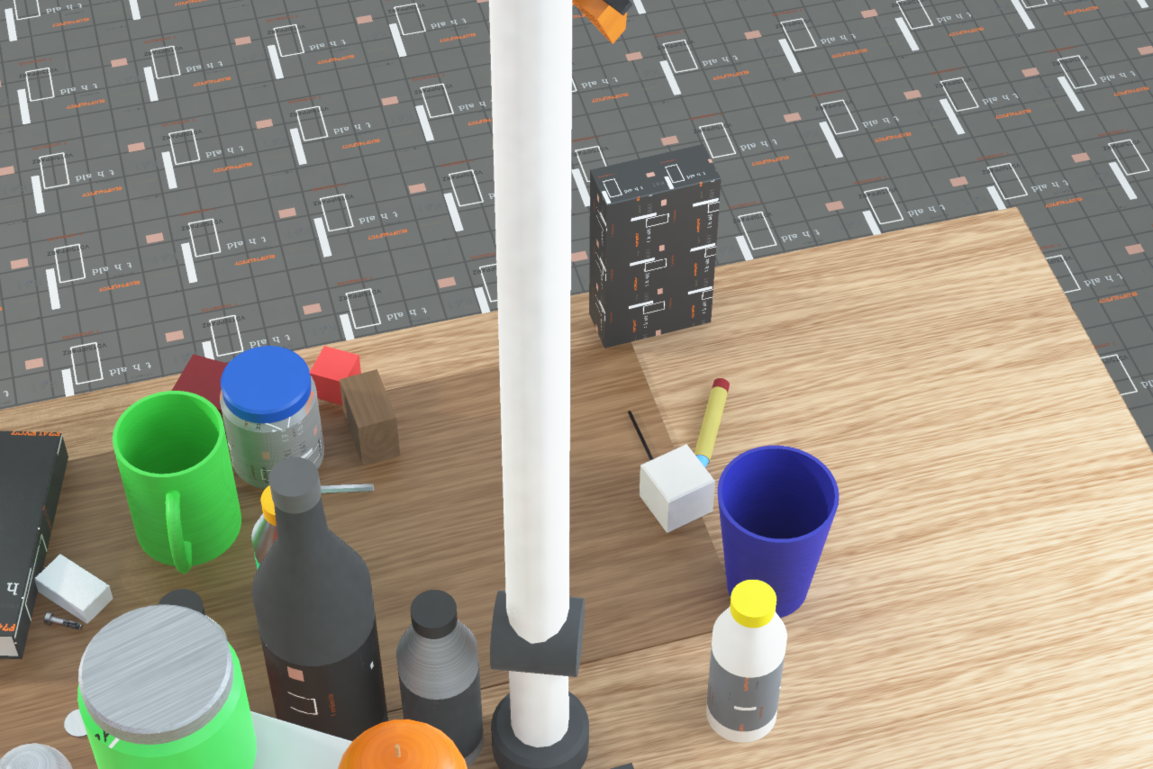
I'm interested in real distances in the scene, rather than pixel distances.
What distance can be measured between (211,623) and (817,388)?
0.700 meters

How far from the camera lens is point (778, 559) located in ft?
5.089

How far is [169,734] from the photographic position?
116.5 cm

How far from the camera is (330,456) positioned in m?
1.723

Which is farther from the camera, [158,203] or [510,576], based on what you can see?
[158,203]

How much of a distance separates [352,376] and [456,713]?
331 mm

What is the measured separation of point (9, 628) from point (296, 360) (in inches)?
11.20

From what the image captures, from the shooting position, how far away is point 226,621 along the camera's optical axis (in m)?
1.625

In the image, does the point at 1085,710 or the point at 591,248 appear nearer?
the point at 1085,710

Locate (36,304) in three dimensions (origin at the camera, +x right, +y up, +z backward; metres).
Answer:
(-0.704, 0.104, -2.892)

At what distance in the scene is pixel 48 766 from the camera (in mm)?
1488

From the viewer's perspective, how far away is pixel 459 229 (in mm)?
2979

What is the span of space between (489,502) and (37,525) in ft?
1.106

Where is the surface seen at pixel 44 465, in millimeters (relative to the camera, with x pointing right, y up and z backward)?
(-402, -62, -1679)

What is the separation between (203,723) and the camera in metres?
1.174

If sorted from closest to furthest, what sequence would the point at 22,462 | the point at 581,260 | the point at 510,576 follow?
the point at 510,576 → the point at 22,462 → the point at 581,260

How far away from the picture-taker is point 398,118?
3116 millimetres

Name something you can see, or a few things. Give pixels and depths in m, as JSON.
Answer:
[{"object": "jar", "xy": [165, 693], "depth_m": 1.174}, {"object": "block", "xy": [369, 417], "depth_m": 1.687}]
